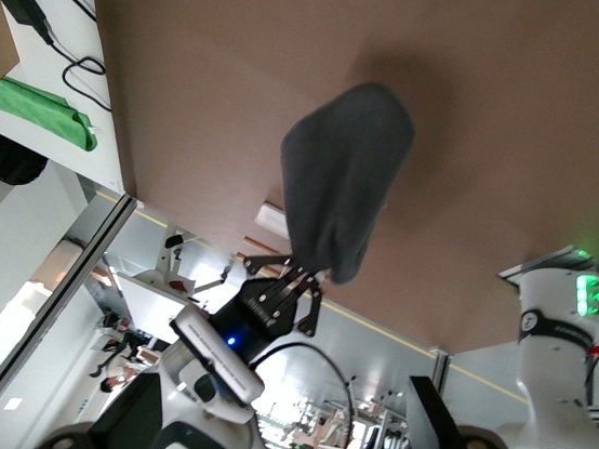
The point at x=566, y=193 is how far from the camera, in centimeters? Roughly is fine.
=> approximately 66 cm
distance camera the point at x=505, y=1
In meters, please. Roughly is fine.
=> approximately 0.47 m
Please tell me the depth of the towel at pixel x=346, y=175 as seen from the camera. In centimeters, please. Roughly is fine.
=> approximately 57 cm
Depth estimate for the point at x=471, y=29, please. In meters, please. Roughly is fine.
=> approximately 0.51 m
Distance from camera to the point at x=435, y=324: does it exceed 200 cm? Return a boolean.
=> false
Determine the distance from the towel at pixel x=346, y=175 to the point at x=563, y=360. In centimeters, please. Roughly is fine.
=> approximately 53 cm
